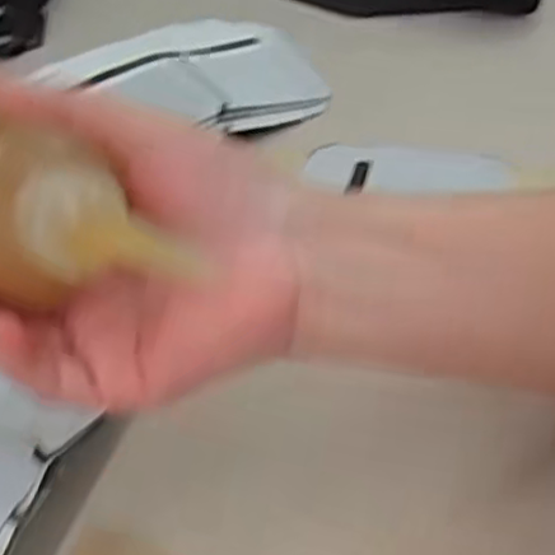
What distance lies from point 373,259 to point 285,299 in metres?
0.034

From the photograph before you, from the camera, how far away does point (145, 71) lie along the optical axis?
0.625m

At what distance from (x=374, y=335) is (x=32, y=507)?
0.144m

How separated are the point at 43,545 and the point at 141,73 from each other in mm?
404

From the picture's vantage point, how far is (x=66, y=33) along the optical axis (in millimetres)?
804

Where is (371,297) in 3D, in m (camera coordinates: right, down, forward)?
(0.030, 0.007, 0.274)

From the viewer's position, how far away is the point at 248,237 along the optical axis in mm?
264

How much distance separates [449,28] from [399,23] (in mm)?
43

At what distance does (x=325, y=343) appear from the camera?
27.6cm

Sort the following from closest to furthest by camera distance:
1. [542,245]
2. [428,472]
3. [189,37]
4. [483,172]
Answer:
[542,245] → [428,472] → [483,172] → [189,37]

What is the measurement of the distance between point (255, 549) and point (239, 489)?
0.024 m

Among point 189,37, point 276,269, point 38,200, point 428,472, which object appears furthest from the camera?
point 189,37

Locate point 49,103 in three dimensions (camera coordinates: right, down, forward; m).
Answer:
(-0.071, -0.054, 0.259)

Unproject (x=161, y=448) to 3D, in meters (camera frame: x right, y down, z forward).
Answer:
(-0.047, 0.069, 0.330)

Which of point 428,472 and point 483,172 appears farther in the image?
point 483,172

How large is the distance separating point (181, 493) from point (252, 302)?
0.333ft

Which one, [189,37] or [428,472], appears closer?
[428,472]

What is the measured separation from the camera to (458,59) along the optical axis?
718mm

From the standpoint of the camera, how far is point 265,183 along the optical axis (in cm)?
27.3

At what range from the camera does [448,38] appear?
72.5 centimetres

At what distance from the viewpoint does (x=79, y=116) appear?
0.260 m

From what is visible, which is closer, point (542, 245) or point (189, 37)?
point (542, 245)

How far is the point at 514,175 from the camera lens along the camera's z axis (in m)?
0.544
